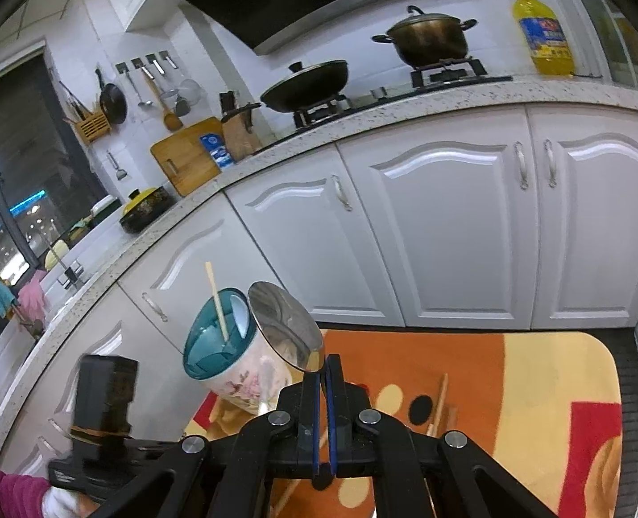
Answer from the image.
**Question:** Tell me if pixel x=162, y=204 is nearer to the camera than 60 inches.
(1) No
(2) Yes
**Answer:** (2) Yes

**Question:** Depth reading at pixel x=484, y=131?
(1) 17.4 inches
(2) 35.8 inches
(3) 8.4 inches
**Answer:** (1) 17.4 inches

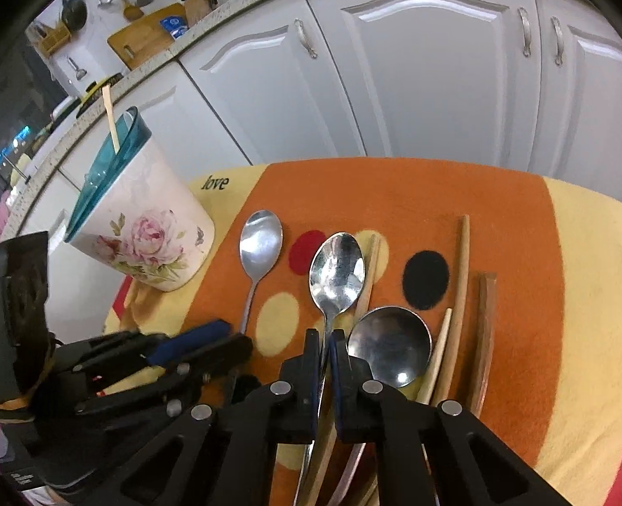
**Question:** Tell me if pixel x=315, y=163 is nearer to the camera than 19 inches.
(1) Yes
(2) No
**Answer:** (1) Yes

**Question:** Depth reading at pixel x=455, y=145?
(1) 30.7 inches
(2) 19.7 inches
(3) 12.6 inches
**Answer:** (2) 19.7 inches

